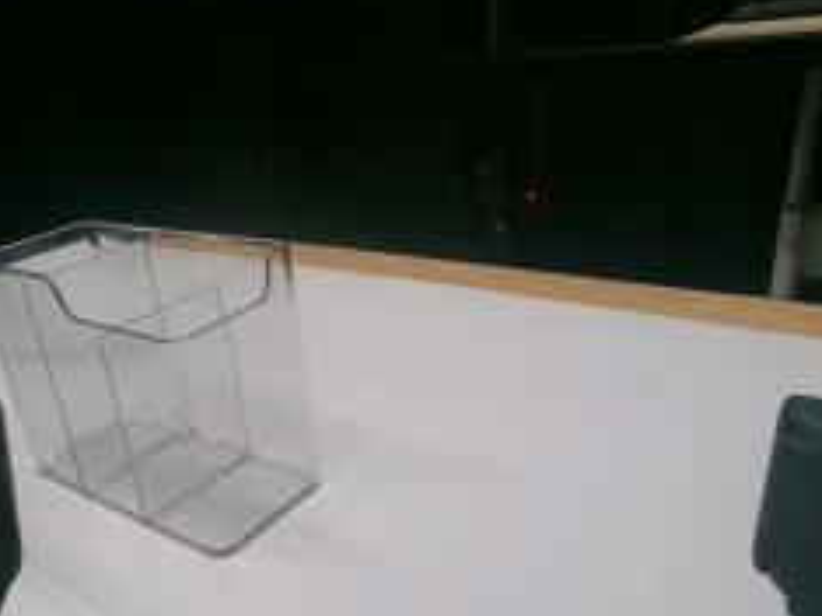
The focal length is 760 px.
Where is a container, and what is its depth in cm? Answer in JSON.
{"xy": [110, 292], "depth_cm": 31.5}
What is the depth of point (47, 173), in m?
1.364
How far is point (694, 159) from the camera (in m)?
1.621
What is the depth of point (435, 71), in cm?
127.4
